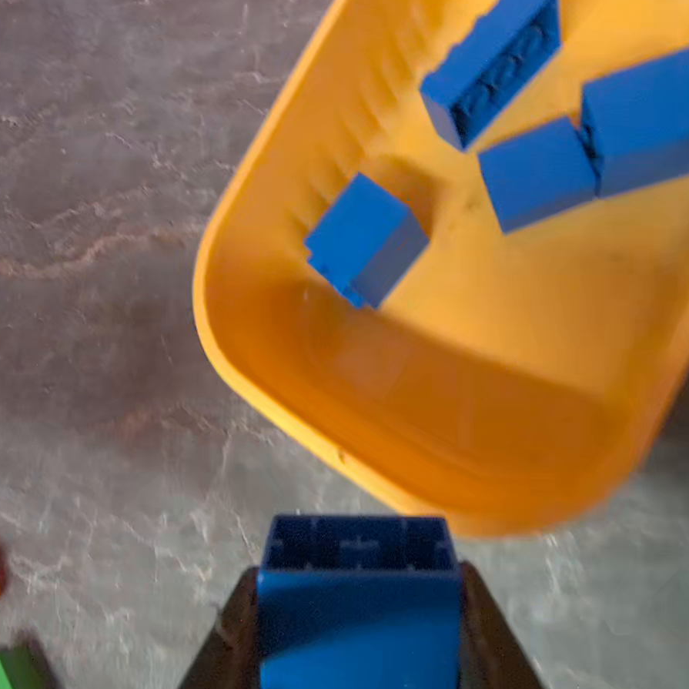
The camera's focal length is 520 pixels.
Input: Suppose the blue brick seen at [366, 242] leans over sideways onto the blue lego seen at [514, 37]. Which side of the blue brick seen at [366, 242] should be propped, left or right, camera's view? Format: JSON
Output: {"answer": "right"}
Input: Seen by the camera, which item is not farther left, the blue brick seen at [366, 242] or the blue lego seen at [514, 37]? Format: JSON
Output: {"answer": "the blue lego"}
